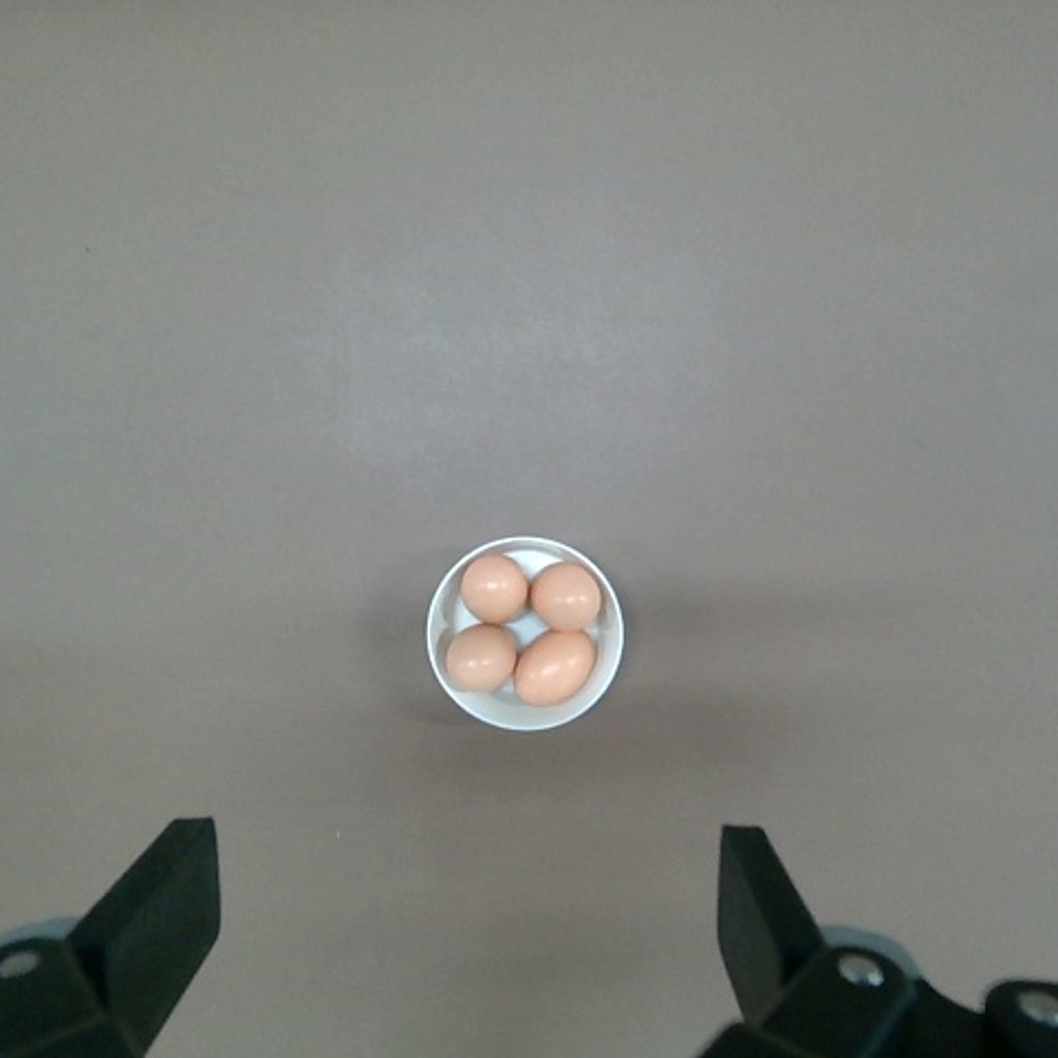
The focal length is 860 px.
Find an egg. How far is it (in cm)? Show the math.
Location: (554, 666)
Edges: (516, 667), (594, 667)
Size in pixels = 594 - 516 = 78 px
Actual size ~ 4.7 cm
Distance from the camera = focal length * actual size / size in pixels = 860 * 4.7 / 78 = 51.8 cm
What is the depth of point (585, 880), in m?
0.572
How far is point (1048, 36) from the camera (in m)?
0.528
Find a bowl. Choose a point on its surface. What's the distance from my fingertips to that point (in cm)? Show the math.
Where the fingertips would meet: pixel (476, 843), depth ~ 16.4 cm
Bowl: pixel (499, 706), depth ~ 52.4 cm
Forward = object depth - fingertip depth = 52.4 - 16.4 = 36.0 cm
Right of the fingertips ~ -1.0 cm
Down from the fingertips ~ 4.7 cm
Distance = sqrt(forward**2 + right**2 + down**2) = sqrt(36.0**2 + (-1.0)**2 + 4.7**2) = 36.3 cm
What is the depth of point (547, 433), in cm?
55.1
